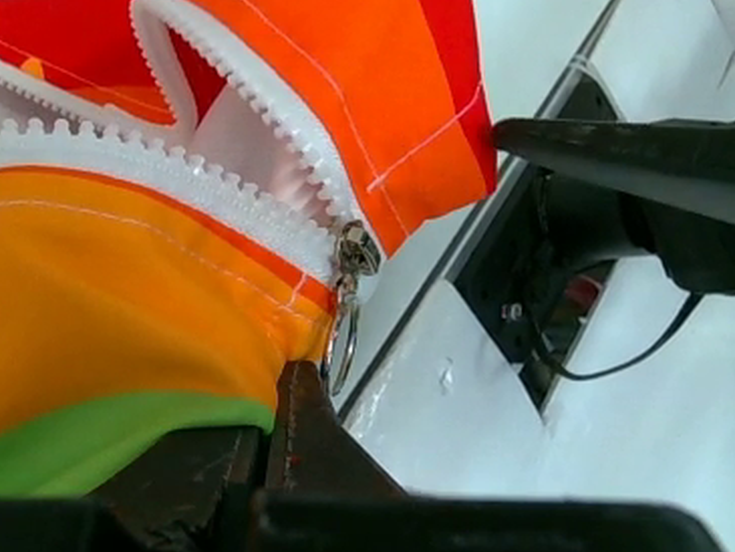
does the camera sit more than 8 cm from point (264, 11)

yes

